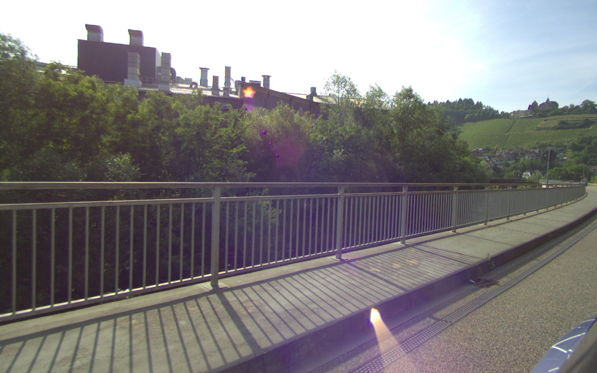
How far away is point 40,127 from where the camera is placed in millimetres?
20825

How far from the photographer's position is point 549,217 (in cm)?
1242

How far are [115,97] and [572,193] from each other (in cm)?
3154

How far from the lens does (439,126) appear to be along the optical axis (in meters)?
49.0

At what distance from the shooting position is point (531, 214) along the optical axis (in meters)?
13.1

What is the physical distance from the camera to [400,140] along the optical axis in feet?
138

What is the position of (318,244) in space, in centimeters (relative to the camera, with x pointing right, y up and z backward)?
(166, -470, -2882)

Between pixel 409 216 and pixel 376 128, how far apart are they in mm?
37912

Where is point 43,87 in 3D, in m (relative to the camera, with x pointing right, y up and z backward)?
(-12.93, 4.81, -16.80)

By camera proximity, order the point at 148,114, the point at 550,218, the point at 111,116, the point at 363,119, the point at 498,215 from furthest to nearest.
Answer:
the point at 363,119 > the point at 111,116 > the point at 148,114 > the point at 550,218 > the point at 498,215

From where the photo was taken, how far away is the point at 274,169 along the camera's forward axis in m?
27.1

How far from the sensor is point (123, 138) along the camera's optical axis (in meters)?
20.1

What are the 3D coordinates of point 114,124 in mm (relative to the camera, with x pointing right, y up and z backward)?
(-11938, 3849, -21615)

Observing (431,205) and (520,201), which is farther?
(520,201)

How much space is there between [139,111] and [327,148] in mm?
17913

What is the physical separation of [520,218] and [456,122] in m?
40.2

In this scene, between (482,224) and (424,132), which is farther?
(424,132)

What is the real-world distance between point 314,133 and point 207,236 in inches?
836

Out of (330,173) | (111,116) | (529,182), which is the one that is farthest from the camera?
(330,173)

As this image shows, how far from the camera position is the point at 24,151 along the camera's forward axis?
15788 millimetres

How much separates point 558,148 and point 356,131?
19.7 m

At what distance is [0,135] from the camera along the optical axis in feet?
50.6

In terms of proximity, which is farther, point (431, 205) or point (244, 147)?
point (244, 147)
